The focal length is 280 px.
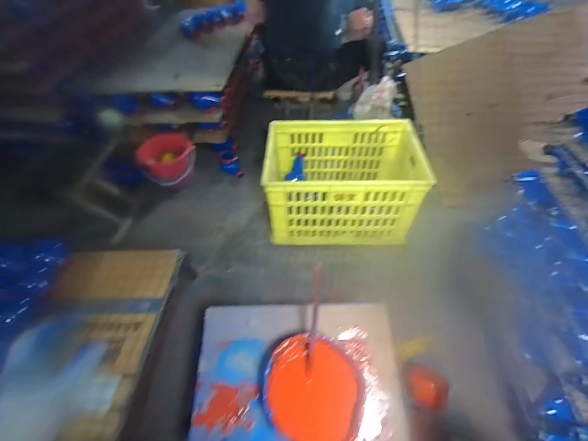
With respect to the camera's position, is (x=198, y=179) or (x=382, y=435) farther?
(x=198, y=179)

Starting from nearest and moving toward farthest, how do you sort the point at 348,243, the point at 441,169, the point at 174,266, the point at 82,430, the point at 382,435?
the point at 382,435 → the point at 82,430 → the point at 174,266 → the point at 348,243 → the point at 441,169

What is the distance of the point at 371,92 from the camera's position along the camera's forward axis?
3.416 ft

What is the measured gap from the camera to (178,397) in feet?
2.611

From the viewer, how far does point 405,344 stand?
75.6 cm

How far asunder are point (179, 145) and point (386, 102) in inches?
33.44

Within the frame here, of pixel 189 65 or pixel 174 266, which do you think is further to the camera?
pixel 189 65

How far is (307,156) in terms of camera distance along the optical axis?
110.8 cm

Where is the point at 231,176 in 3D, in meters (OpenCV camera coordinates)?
(-0.281, -0.199, 1.274)

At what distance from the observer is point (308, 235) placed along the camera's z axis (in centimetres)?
100.1

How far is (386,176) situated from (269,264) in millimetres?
601

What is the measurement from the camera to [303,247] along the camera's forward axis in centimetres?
103.5

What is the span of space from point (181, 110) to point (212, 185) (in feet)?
1.102

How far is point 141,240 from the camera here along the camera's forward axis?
114.8 centimetres

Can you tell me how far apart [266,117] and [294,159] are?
0.577 meters

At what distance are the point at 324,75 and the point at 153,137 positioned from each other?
78.0cm

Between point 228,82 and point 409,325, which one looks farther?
point 228,82

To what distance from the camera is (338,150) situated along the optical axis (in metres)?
1.091

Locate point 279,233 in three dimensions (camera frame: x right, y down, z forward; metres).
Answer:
(-0.051, 0.044, 0.992)

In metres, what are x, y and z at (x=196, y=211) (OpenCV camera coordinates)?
(-0.417, -0.040, 1.215)

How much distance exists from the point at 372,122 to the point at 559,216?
0.625 meters

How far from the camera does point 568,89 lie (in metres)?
1.095

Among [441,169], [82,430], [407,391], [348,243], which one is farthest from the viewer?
[441,169]
